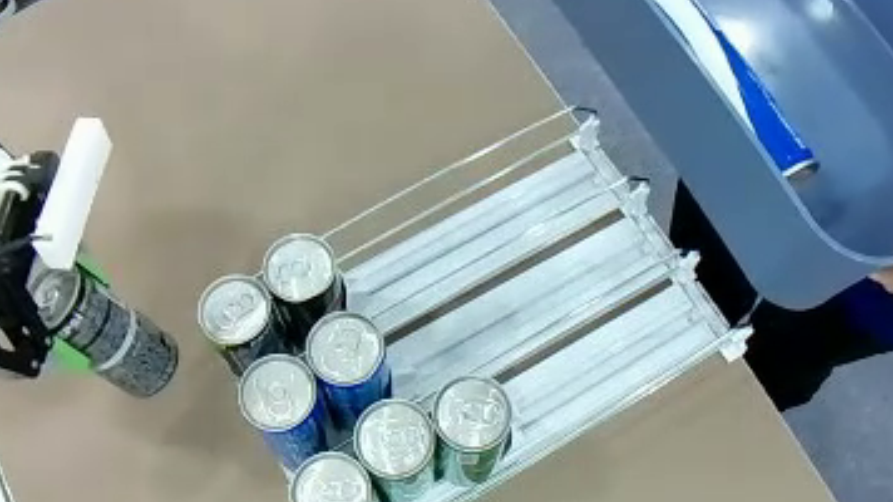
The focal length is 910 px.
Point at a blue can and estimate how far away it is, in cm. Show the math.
Pixel: (279, 397)
Edge pixels: (257, 428), (316, 387)
Size in the image = sqrt((316 - 257)^2 + (428 - 387)^2) = 72 px
Actual size ≈ 4.7 cm
Distance = focal length * actual size / size in the image = 910 * 4.7 / 72 = 59.4 cm
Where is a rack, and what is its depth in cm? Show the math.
Pixel: (517, 267)
Edge pixels: (388, 199), (546, 456)
Size in the image = sqrt((546 - 388)^2 + (456 - 199)^2) = 302 px
Actual size ≈ 26.1 cm
Distance = focal length * actual size / size in the image = 910 * 26.1 / 302 = 78.6 cm
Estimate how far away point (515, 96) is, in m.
0.82
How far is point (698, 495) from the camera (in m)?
0.71
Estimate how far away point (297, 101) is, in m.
0.81
